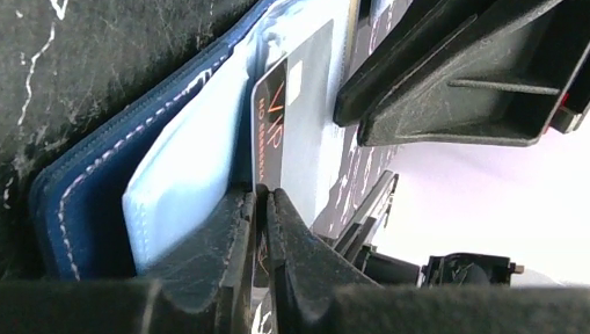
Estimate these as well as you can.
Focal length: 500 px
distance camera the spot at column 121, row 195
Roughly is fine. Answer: approximately 8 centimeters
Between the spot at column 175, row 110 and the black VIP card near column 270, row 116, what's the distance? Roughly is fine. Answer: approximately 4 centimeters
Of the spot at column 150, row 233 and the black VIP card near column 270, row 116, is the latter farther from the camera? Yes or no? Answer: yes
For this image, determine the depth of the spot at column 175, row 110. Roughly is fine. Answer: approximately 10 centimeters
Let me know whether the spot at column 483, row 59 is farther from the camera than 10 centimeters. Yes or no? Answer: yes
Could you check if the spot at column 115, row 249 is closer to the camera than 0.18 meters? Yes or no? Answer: yes
